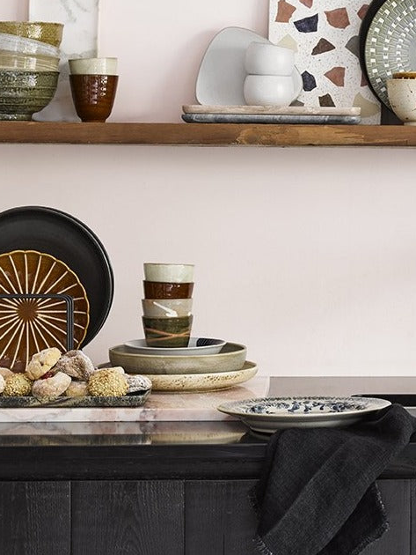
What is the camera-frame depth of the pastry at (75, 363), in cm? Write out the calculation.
Opposite edges: (61, 356), (92, 374)
True size parallel to the image plane ≈ 6.1 cm
Size in the image = √((92 − 61)² + (374 − 356)²) = 36 px
Focal length ≈ 1190 px
Distance = focal length × true size / size in the image = 1190 × 6.1 / 36 = 201.6 cm
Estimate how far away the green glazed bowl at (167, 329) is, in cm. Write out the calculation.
Opposite edges: (143, 330), (191, 330)
True size parallel to the image plane ≈ 8.8 cm
Size in the image = 191 − 143 = 48 px
Distance = focal length × true size / size in the image = 1190 × 8.8 / 48 = 218.2 cm
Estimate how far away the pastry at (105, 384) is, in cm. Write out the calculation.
Opposite edges: (86, 382), (128, 383)
True size parallel to the image plane ≈ 6.9 cm
Size in the image = √((128 − 86)² + (383 − 382)²) = 42 px
Distance = focal length × true size / size in the image = 1190 × 6.9 / 42 = 195.5 cm
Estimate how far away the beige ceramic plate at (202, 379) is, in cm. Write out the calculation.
Opposite edges: (152, 388), (257, 371)
True size parallel to the image plane ≈ 18.9 cm
Size in the image = √((257 − 152)² + (388 − 371)²) = 106 px
Distance = focal length × true size / size in the image = 1190 × 18.9 / 106 = 212.2 cm
